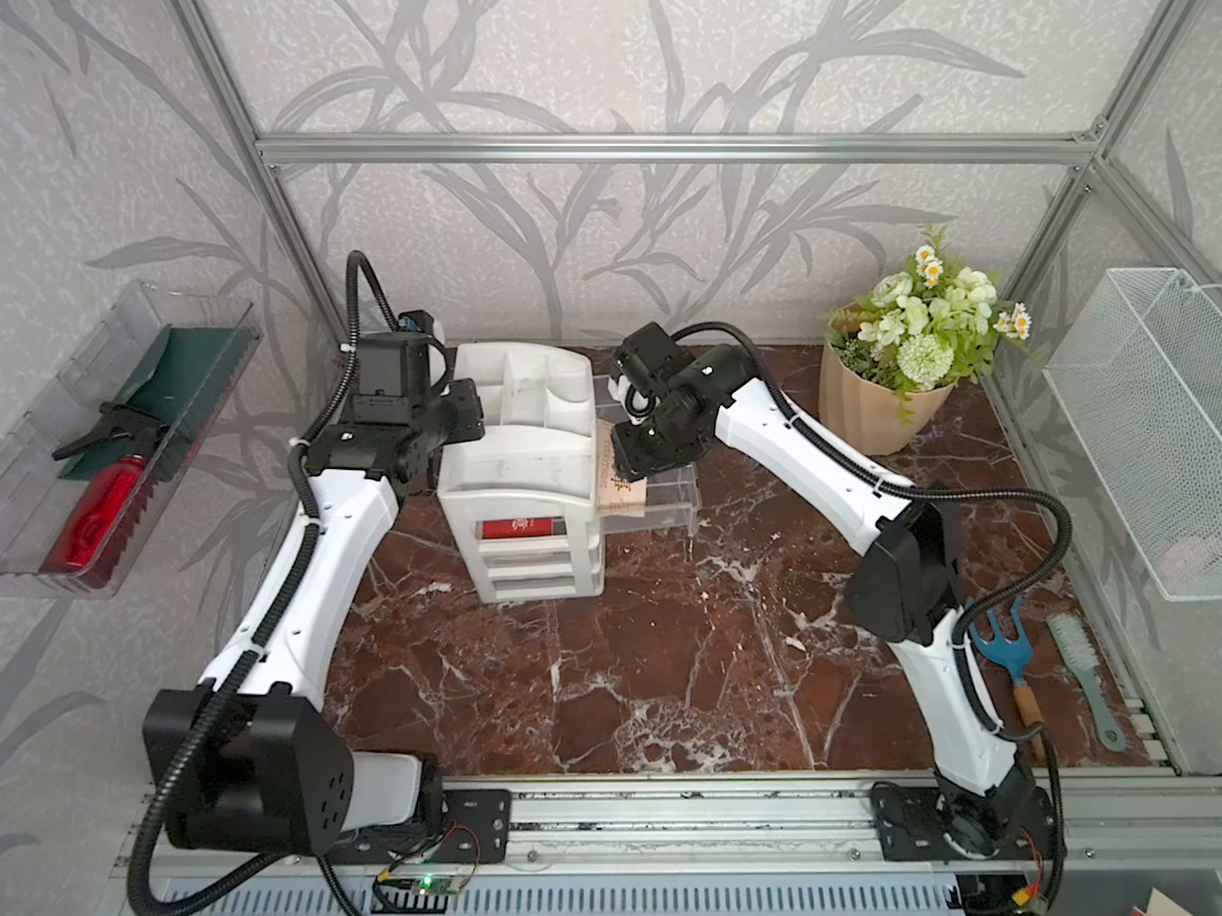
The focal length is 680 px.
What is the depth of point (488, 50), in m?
0.878
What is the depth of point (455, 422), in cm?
73.3
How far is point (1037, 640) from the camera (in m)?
0.890
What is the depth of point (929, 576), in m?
0.581
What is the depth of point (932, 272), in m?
0.862
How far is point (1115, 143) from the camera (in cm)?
93.6
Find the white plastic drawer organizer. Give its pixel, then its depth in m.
(521, 497), 0.742 m
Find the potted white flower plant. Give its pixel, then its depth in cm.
(924, 329), 84.8 cm
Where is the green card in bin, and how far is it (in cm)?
(176, 385), 74.9 cm
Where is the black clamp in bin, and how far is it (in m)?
(145, 431), 0.668 m
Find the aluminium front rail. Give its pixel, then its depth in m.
(1182, 826), 0.764 m
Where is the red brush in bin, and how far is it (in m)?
(94, 540), 0.575 m
